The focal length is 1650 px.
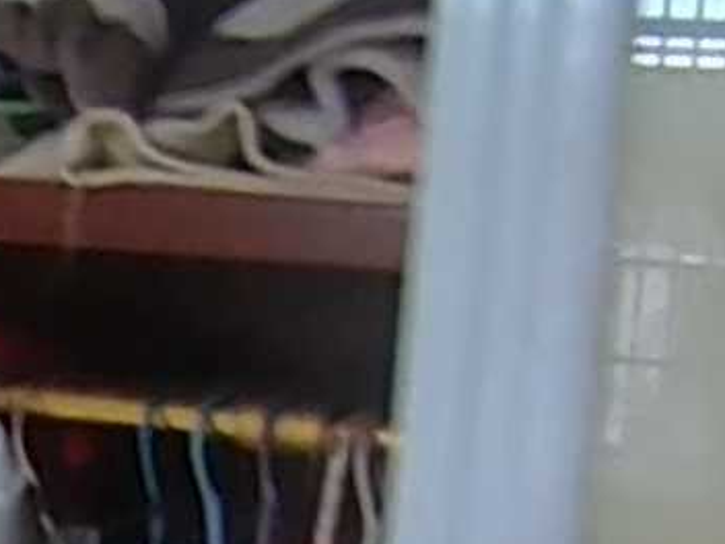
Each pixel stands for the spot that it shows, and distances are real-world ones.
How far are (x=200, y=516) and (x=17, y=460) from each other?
0.090 meters

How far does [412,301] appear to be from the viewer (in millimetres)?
346

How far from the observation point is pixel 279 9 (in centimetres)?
47.3

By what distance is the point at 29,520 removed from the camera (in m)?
0.757

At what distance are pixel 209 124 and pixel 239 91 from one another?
0.042 feet

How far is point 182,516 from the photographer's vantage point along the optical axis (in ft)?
2.471

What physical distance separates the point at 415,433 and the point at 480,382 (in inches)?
0.73

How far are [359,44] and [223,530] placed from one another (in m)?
0.367

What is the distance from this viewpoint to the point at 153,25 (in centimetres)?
48.1

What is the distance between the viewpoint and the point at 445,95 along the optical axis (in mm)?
344

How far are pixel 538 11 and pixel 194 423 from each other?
1.451 feet

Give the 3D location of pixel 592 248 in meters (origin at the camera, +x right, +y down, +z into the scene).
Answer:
(0.047, -0.005, 0.345)

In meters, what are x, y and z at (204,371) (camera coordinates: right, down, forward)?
(-0.079, 0.050, 0.823)

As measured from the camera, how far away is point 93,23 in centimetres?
47.5

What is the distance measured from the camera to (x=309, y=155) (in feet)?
1.559

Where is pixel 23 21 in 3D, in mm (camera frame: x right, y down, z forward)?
(-100, -74, 482)

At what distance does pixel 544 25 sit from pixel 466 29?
0.052ft

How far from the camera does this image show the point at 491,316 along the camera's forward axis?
13.29 inches
